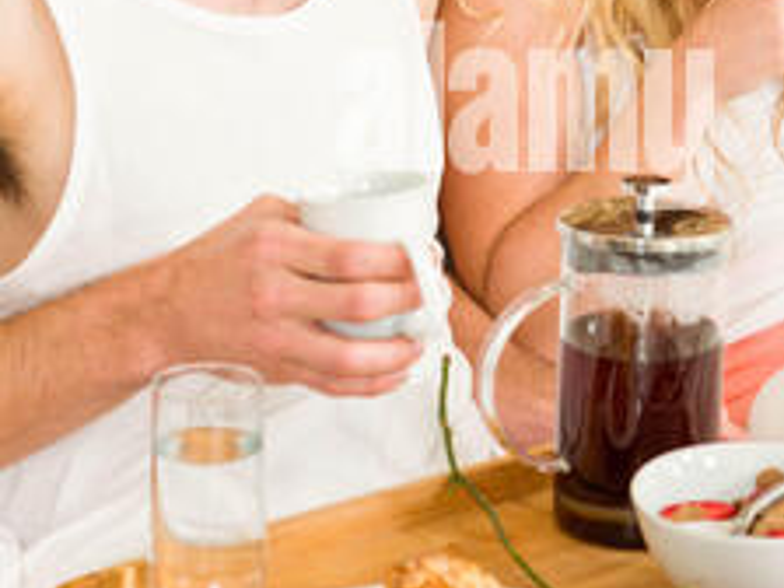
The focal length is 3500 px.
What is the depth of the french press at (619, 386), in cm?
196.7
